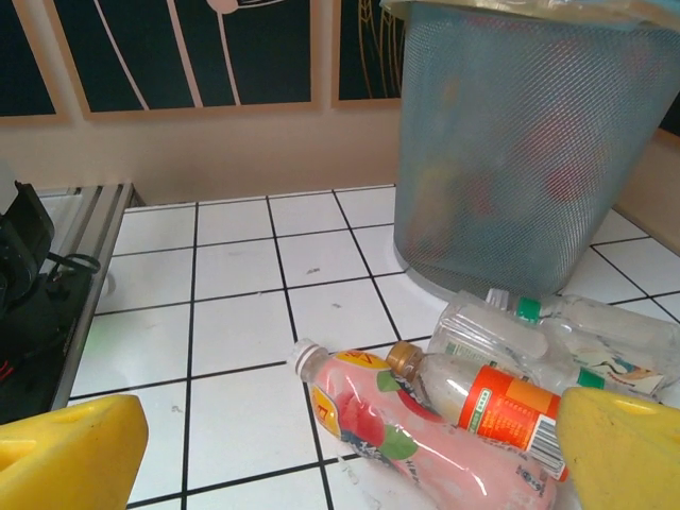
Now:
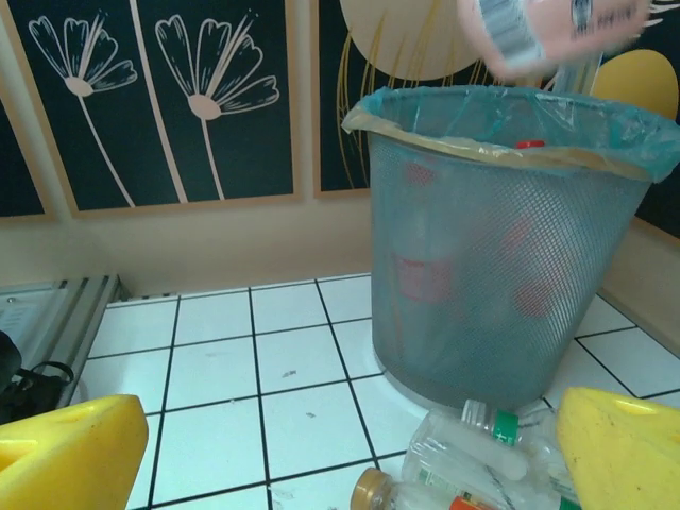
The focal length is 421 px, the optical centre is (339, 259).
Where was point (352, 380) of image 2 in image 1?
[375, 277]
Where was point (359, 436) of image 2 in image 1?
[385, 323]
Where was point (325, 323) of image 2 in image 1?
[345, 228]
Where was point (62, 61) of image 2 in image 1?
out of view
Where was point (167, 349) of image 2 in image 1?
[190, 248]
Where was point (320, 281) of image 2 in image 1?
[337, 191]
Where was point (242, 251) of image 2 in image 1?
[258, 162]
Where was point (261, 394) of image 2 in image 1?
[287, 288]
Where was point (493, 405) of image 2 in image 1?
[516, 294]
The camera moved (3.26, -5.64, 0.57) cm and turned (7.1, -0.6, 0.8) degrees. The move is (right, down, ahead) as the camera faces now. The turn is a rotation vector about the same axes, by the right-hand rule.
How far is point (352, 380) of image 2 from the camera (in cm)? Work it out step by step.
In image 1: (375, 277)
Lens distortion: small
Without the rotation = (375, 277) rotated by (-7.1, 0.6, -0.8) degrees = (381, 329)
Shift in y = 329 − 380 = -51 px
Pixels from centre = 329 − 259 = 70 px
Depth = (focal length × move down − pixels from centre × move ahead) ÷ shift = (421 × (-5.64) − 70 × 0.57) ÷ (-51) = (-2374.44 − 39.9) ÷ (-51) = -2414.34 ÷ (-51) = 47.3 cm
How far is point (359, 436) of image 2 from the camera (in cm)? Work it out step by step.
In image 1: (385, 323)
Lens distortion: small
Without the rotation = (385, 323) rotated by (-7.1, 0.6, -0.8) degrees = (392, 377)
Shift in y = 377 − 436 = -59 px
Pixels from centre = 377 − 259 = 118 px
Depth = (focal length × move down − pixels from centre × move ahead) ÷ shift = (421 × (-5.64) − 118 × 0.57) ÷ (-59) = (-2374.44 − 67.26) ÷ (-59) = -2441.7 ÷ (-59) = 41.4 cm
